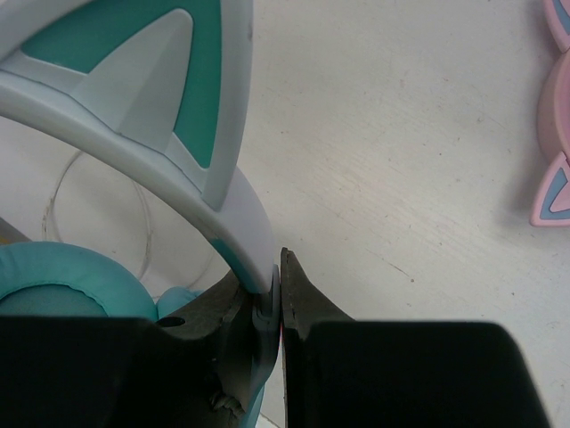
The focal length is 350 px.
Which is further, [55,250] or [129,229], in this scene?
[129,229]

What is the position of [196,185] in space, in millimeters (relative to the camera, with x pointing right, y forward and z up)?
(-19, 76, 7)

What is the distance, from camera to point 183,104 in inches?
2.60

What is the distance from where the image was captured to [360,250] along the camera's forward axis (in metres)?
0.271

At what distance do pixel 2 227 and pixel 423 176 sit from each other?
0.366 metres

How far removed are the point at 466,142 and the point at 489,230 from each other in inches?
2.71

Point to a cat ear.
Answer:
(134, 99)

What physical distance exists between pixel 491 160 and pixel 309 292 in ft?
0.758

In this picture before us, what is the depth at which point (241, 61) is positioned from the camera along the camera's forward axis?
0.199 feet

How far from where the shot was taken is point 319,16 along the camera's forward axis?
0.280m

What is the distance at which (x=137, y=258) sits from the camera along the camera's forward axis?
0.293m

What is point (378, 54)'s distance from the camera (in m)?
0.273

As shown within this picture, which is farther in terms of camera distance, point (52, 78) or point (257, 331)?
point (257, 331)

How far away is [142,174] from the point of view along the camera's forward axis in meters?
0.070

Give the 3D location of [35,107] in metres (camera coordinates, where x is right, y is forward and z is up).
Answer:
(-0.044, 0.061, 0.020)

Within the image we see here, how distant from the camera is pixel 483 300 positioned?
259mm

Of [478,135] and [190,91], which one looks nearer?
[190,91]

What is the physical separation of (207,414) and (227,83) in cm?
5.9
